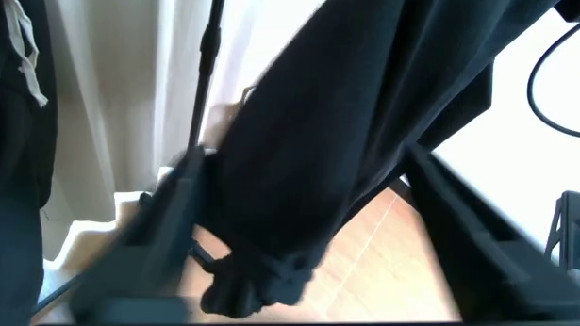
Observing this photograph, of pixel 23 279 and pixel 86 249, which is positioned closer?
pixel 23 279

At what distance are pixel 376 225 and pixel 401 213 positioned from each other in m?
0.20

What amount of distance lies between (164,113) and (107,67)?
0.32 meters

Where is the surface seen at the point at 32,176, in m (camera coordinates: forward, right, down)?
(0.384, -0.328, 0.017)

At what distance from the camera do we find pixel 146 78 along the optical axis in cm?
74.9

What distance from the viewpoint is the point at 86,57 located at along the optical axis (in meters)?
0.61

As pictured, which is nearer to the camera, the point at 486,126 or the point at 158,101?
the point at 158,101

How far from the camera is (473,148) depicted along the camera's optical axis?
1.36 metres

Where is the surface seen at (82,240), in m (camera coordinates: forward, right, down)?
(1.008, -0.693, 0.260)

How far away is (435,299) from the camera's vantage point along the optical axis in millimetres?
1362

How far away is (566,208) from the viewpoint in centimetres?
51.9

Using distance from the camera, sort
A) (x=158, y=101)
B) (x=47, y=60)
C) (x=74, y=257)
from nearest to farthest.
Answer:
(x=47, y=60), (x=158, y=101), (x=74, y=257)

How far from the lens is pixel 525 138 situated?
1230mm

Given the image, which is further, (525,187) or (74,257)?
(525,187)

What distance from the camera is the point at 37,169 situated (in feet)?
1.37

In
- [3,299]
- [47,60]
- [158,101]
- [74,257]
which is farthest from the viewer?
[74,257]

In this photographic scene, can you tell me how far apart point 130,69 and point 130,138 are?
0.26m

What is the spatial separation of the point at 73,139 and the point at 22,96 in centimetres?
39.9

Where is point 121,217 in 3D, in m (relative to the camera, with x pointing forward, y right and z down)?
(1.090, -0.607, 0.195)

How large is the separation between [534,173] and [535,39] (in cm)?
53.3

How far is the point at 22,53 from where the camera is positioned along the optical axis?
337mm

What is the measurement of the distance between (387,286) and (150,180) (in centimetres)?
105.5

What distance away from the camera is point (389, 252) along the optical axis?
4.688 ft
